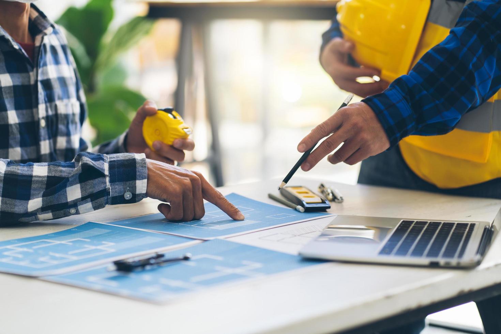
- ok so the yellow tape measure near [165, 127] and the blueprint near [189, 271], which one is further away from the camera in this shot
- The yellow tape measure.
- How far does the camera sit from the table leg near [211, 105]? Measure in inches.
- 123.1 inches.
- What is the distance between the camera and the black pencil near [308, 151]? Measure in inches.
- 46.3 inches.
- If I drew a straight line from the surface at [316, 149] to the blueprint near [189, 271], how long would it be? Measure in inches.
- 13.0 inches.
- What's nearer the camera in this picture, the laptop keyboard or the surface at [262, 59]?
- The laptop keyboard.
- Estimate the true distance between the black pencil near [308, 151] and the laptop keyboard near [428, 239]. Measure in inches.
- 9.7 inches.
- what is distance of the surface at [316, 149] to the camera
Measure in inches.
- 46.2 inches.
